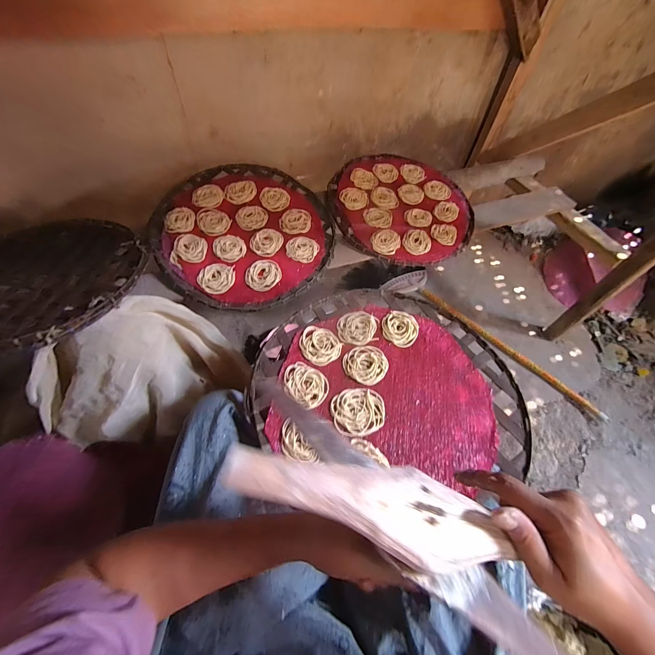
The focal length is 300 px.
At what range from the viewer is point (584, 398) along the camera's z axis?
34.54 inches

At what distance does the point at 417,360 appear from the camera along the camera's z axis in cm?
50.9

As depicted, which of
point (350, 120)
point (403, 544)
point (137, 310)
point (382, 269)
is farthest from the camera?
point (382, 269)

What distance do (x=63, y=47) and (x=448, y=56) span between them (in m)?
0.930

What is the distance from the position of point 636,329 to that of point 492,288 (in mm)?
494

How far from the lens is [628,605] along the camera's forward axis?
20.4cm

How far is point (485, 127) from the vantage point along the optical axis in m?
1.021

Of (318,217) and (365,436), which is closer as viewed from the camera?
(365,436)

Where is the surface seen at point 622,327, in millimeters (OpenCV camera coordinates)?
(1060, -1, 1071)

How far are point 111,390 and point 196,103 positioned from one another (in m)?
0.735

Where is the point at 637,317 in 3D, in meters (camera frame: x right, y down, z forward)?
(1.110, -0.037, 1.068)

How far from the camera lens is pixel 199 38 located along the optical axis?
0.661 metres

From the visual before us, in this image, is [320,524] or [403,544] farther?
[320,524]

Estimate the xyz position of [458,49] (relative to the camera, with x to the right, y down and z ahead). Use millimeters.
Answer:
(366, -775, 833)

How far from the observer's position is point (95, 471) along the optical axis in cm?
51.3

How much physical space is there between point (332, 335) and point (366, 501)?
0.339 meters

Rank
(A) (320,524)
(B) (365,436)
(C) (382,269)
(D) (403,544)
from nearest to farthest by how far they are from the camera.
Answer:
1. (D) (403,544)
2. (A) (320,524)
3. (B) (365,436)
4. (C) (382,269)

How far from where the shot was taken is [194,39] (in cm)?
66.0

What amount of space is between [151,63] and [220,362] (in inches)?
27.35

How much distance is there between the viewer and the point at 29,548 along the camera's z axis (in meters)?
0.435

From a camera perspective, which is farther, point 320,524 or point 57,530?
point 57,530

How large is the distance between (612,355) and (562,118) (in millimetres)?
761

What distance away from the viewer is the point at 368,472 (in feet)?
0.716
